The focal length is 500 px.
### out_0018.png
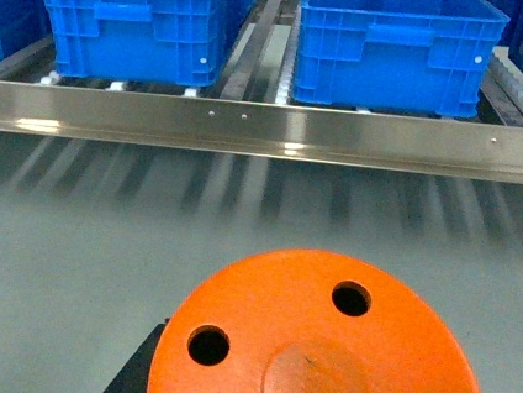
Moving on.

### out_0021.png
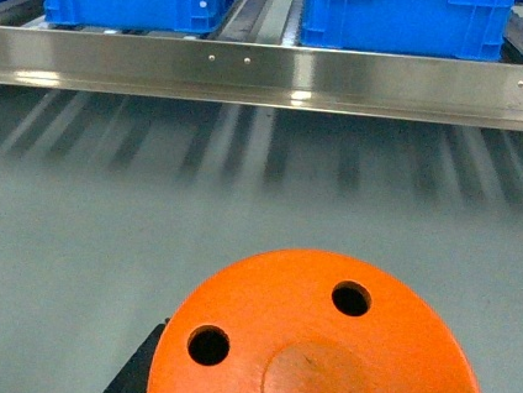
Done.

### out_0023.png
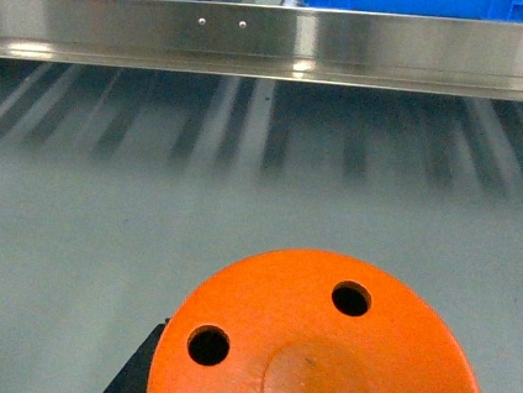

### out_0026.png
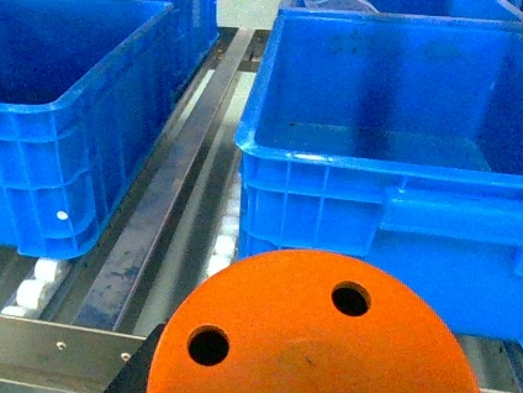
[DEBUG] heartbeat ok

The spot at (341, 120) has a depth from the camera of 74.5 centimetres.
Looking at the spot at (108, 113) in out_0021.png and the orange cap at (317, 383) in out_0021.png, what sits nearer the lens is the orange cap at (317, 383) in out_0021.png.
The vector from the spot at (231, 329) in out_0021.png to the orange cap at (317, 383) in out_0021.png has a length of 1.4 centimetres.
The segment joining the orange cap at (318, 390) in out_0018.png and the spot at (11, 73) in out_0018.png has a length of 103.1 centimetres.
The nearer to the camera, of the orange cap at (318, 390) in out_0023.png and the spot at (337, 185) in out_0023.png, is the orange cap at (318, 390) in out_0023.png.
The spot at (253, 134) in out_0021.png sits 124.3 centimetres from the camera.
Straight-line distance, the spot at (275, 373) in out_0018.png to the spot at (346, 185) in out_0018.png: 121.2 centimetres.
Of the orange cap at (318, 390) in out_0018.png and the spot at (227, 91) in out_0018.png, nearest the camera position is the orange cap at (318, 390) in out_0018.png.
